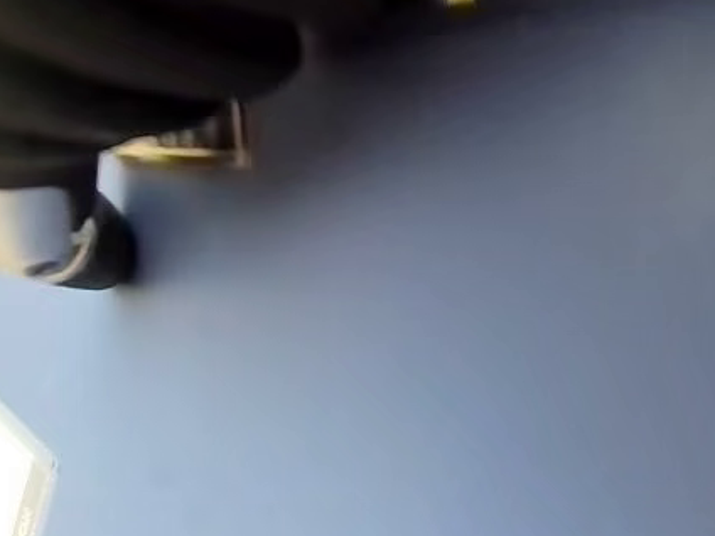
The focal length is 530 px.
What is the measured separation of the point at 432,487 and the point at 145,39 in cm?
10.4

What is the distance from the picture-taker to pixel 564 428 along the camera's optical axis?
77 mm

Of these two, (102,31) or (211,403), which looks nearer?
(102,31)

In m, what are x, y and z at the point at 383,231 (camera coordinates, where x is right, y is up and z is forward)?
(0.005, 0.007, 0.103)

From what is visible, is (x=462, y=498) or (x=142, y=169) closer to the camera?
(x=462, y=498)

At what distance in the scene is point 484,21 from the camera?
0.094m

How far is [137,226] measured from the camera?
14.1 cm

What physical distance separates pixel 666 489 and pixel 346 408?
0.177 ft

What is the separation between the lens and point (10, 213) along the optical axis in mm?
91

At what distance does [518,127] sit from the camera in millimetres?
94

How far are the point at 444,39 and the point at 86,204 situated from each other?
7.6 centimetres

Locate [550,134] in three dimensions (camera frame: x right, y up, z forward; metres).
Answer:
(0.034, 0.024, 0.091)

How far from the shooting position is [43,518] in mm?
146

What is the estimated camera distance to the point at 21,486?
15.4cm

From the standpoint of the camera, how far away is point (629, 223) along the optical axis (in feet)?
0.269

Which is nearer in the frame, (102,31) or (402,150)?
(102,31)

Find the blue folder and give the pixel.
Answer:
(515, 378)

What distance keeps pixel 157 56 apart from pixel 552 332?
0.068 meters
